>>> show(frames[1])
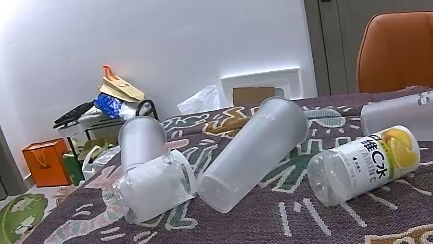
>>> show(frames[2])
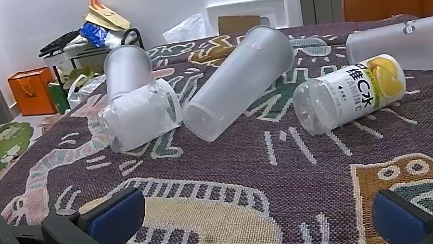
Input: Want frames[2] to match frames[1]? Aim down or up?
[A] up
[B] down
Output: [A]
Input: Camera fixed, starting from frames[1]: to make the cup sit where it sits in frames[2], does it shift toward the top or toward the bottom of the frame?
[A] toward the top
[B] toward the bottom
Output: [A]
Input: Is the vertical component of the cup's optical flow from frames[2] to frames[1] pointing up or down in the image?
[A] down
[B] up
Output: [A]
